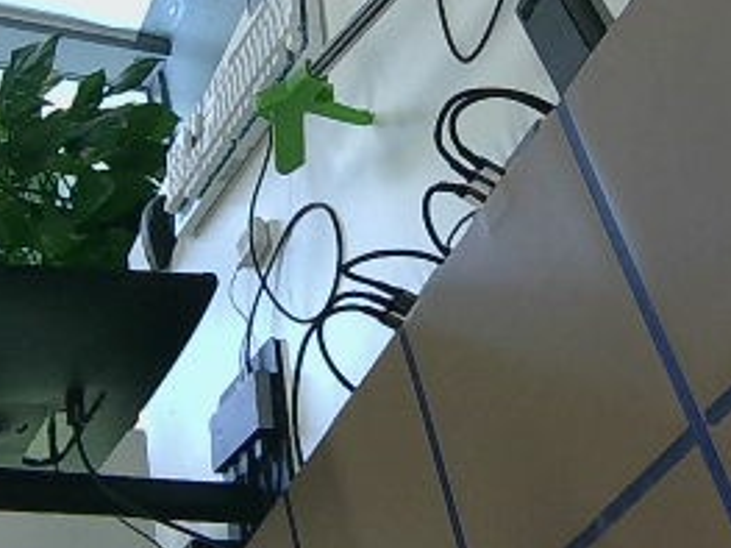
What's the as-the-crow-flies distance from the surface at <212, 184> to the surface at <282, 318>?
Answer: Estimated: 0.28 metres.
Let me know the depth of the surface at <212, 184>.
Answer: I'd say 1.56 metres.
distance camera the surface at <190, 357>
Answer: It's about 1.60 metres away.
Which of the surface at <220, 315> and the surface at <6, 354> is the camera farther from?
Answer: The surface at <220, 315>, by depth.
